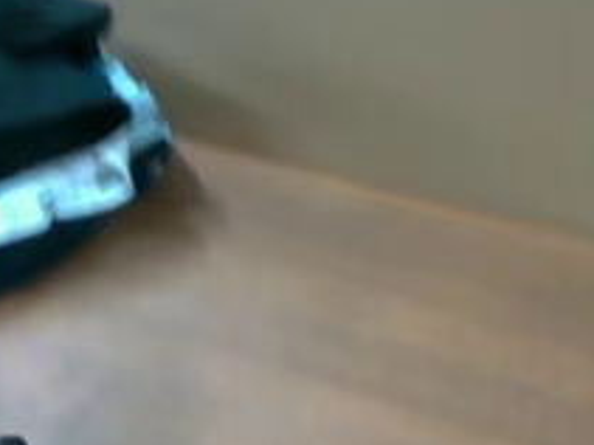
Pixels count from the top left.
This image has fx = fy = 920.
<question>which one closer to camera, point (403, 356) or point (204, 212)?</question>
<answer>point (403, 356)</answer>
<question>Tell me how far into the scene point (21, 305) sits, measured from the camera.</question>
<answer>25.2 inches</answer>
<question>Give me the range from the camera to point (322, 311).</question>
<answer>24.1 inches</answer>
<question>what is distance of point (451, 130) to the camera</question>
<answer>27.3 inches</answer>
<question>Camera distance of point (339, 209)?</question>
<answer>28.6 inches</answer>
